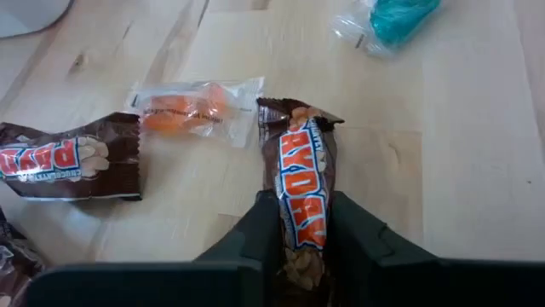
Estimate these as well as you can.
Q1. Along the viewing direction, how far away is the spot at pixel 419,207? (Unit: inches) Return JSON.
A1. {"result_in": 4.2}

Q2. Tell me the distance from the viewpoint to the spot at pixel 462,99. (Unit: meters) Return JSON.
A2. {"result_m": 0.120}

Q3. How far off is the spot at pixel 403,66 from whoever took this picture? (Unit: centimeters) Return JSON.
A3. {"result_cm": 13.2}

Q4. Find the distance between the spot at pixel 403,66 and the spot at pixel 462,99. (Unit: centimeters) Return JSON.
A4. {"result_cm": 3.0}

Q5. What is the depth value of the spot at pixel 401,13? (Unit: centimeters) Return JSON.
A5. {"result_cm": 13.1}

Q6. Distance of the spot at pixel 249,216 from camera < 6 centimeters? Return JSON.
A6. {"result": false}

